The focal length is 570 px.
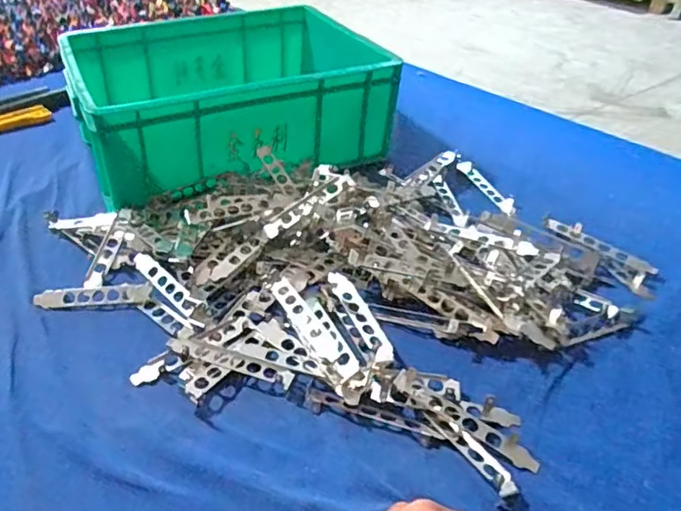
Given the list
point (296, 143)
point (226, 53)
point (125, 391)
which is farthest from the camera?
point (226, 53)

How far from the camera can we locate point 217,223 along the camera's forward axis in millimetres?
624

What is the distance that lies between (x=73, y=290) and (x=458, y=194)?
480 mm

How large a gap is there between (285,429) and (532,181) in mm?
522

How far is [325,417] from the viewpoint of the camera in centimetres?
47.4

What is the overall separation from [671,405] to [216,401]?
378 millimetres

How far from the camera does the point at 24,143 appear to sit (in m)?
0.845

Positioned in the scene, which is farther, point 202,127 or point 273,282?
point 202,127

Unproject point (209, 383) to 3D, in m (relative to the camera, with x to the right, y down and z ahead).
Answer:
(-0.112, 0.108, 0.481)

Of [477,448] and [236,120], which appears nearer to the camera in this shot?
[477,448]

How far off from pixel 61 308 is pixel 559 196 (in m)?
0.628

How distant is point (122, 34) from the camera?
32.32 inches

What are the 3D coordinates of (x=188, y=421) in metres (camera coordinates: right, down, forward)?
(-0.125, 0.137, 0.465)

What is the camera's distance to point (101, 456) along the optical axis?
0.433 m

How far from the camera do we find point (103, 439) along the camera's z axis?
446 millimetres

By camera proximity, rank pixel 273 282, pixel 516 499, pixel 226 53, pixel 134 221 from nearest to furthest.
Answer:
pixel 516 499 < pixel 273 282 < pixel 134 221 < pixel 226 53

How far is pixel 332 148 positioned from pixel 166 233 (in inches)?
10.42

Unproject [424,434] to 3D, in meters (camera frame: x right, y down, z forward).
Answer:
(0.064, 0.140, 0.467)

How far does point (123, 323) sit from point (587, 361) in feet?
1.415

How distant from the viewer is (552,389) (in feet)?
1.704

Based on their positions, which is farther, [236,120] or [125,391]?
[236,120]

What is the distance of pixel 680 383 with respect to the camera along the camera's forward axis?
0.537m

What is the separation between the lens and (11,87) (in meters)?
0.999
